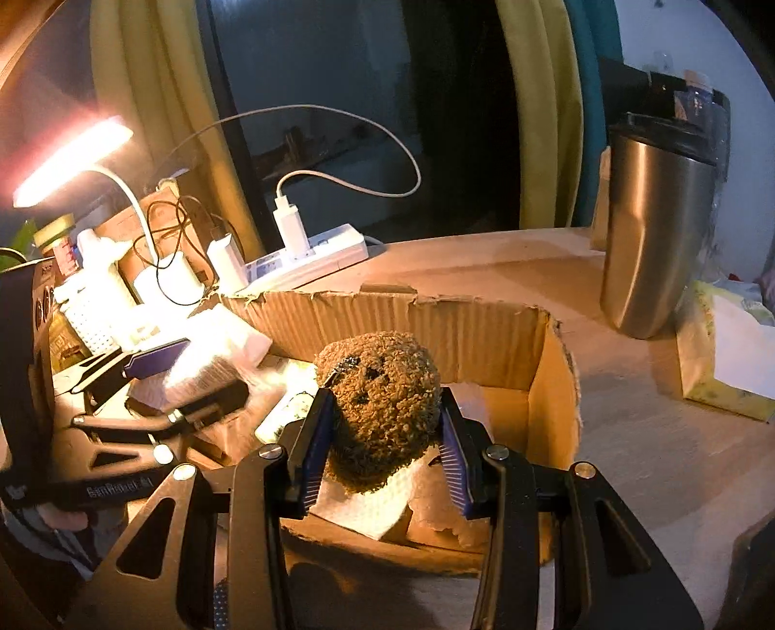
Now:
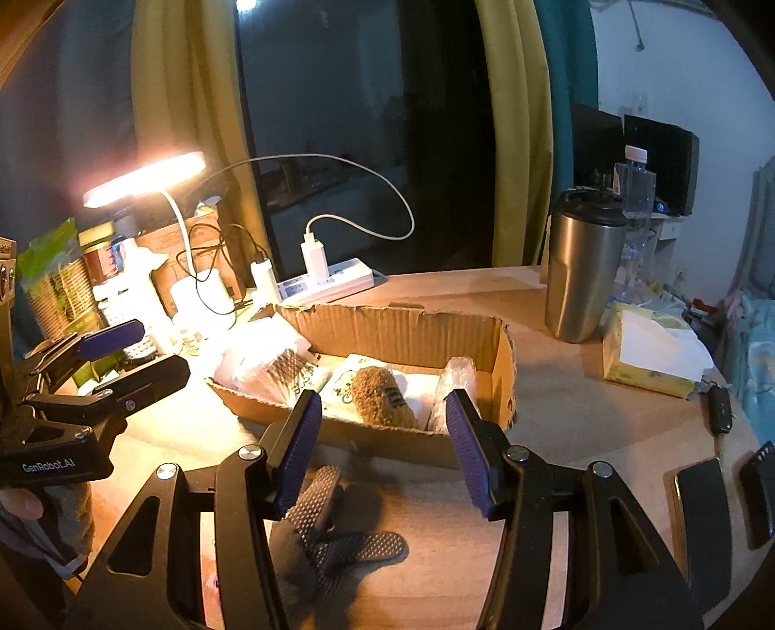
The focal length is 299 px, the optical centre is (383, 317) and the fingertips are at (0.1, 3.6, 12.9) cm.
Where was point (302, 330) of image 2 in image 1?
[257, 326]
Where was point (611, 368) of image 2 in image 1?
[695, 383]
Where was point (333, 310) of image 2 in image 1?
[286, 299]
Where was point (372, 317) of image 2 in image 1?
[338, 307]
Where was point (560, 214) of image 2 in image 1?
[626, 141]
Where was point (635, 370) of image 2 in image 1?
[725, 390]
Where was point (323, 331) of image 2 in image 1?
[280, 327]
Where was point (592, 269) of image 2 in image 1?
[675, 223]
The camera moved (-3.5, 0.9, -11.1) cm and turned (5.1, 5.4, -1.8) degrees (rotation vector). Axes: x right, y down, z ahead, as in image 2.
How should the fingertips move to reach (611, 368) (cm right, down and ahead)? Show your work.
Match in image 1: (695, 383)
Lens distortion: too large to triangulate
Depth by eye ≈ 23.5 cm
Right of the camera ≈ 23.1 cm
Down from the camera ≈ 5.2 cm
Offset = (right, down, depth) - fingertips = (23.1, 5.2, 23.5) - (0.1, 3.6, 12.9) = (23.0, 1.6, 10.6) cm
Between the fingers? no
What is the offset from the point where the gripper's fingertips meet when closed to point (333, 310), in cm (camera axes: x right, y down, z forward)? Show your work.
Match in image 1: (286, 299)
Lens distortion: small
Without the rotation = (286, 299) rotated by (-5.1, -5.4, 1.8) degrees = (254, 322)
Parallax in x = 254 - 333 = -79 px
Pixels from centre = 254 - 383 = -129 px
Depth = (focal length × move right - pixels from centre × move ahead) / parallax = (299 × (-3.5) - (-129) × (-11.1)) / (-79) = (-1046.5 - 1431.9) / (-79) = -2478.4 / (-79) = 31.4 cm
Right of the camera = (x - centre x) × depth / focal length = (333 - 383) × 31.4 / 299 = -5.3 cm
Down from the camera = (y - centre y) × depth / focal length = (310 - 317) × 31.4 / 299 = -0.7 cm
Offset = (right, down, depth) - fingertips = (-5.3, -0.7, 31.4) - (0.1, 3.6, 12.9) = (-5.4, -4.3, 18.5) cm
Between the fingers? no
